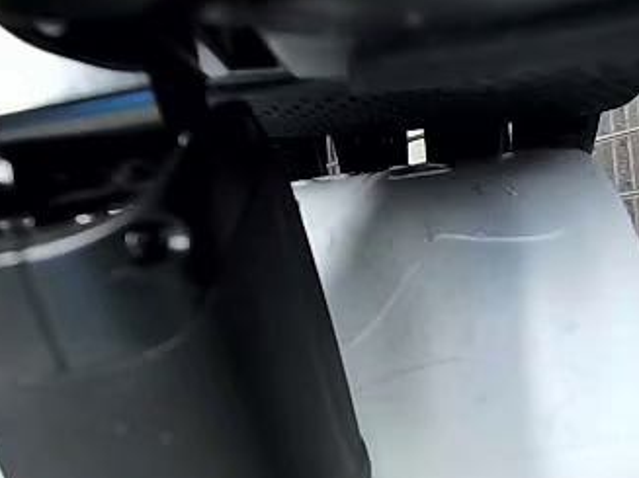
### Camera-wise, the point at (x=608, y=98) or the point at (x=346, y=447), which is closer?
Options: the point at (x=346, y=447) | the point at (x=608, y=98)
the point at (x=346, y=447)

### what depth is the point at (x=255, y=199) at
Options: 0.023 m | 0.037 m | 0.057 m | 0.089 m
0.057 m

### Find out if the point at (x=415, y=266) is farther than 0.05 m from the camera
Options: No | Yes
Yes

### Find the distance between the point at (x=534, y=246) and the camera.
Options: 0.050 m | 0.094 m
0.094 m

### How far is the point at (x=608, y=98) away from the point at (x=108, y=168)?
Options: 0.075 m | 0.016 m | 0.035 m
0.075 m

### What depth would a depth sensor at the camera report for the point at (x=374, y=203)?
Options: 0.103 m | 0.158 m
0.103 m

### What is the depth value of the point at (x=108, y=168)?
Options: 0.015 m | 0.008 m | 0.054 m | 0.029 m
0.054 m

